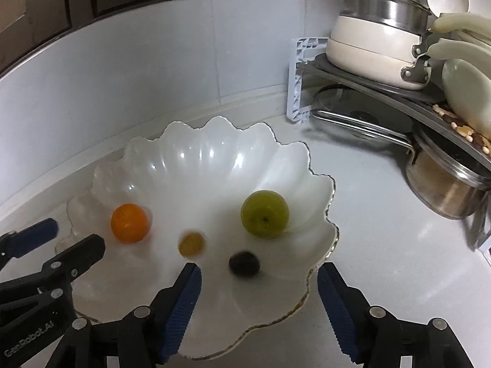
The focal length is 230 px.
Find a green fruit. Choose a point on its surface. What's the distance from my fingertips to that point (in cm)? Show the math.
Where the fingertips would meet: at (261, 267), depth ≈ 12.9 cm
Green fruit: at (264, 213), depth ≈ 21.3 cm
Forward = object depth - fingertip depth = 21.3 - 12.9 = 8.4 cm
Right of the fingertips ≈ 0.4 cm
Down from the fingertips ≈ -2.8 cm
Straight-line distance = √(forward² + right² + down²) = √(8.4² + 0.4² + (-2.8)²) = 8.9 cm
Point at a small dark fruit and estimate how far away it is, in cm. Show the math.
Location: (244, 263)
Edge pixels: (228, 264), (260, 264)
Apparent size = 260 - 228 = 32 px
True size ≈ 2.9 cm
Depth = focal length × true size / apparent size = 230 × 2.9 / 32 = 20.8 cm
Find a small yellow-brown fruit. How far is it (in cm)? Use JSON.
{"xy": [191, 243], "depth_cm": 23.5}
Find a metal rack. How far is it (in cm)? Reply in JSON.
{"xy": [421, 114], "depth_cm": 21.0}
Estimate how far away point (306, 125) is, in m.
0.418
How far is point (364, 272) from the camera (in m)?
0.218
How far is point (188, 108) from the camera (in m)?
0.348
